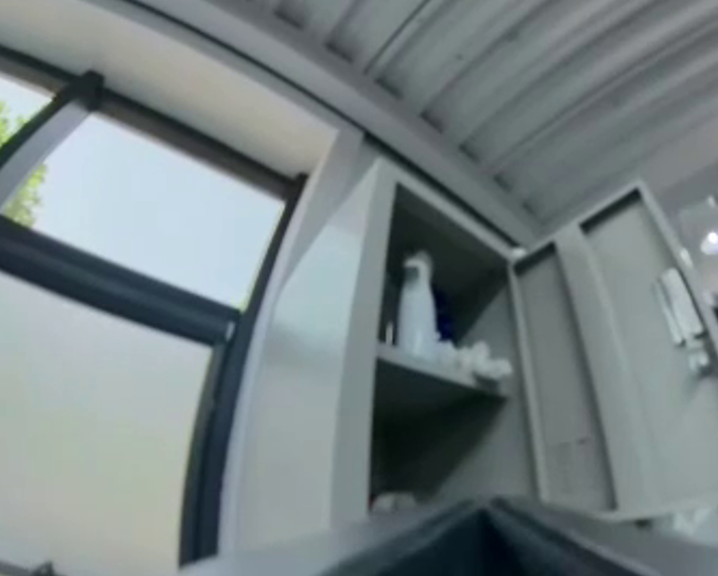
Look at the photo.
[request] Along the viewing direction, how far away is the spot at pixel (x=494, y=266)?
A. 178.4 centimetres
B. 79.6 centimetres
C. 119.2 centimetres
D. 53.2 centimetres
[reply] D
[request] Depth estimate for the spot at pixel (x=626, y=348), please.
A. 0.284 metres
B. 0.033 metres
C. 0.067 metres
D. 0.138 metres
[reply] A
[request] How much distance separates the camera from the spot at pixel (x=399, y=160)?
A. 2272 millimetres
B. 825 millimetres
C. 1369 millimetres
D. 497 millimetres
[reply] C
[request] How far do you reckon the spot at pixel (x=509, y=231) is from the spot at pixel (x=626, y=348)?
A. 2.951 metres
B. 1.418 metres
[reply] B
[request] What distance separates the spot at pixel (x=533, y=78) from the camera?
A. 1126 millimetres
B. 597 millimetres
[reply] A
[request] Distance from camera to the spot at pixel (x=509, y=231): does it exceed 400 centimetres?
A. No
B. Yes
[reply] A
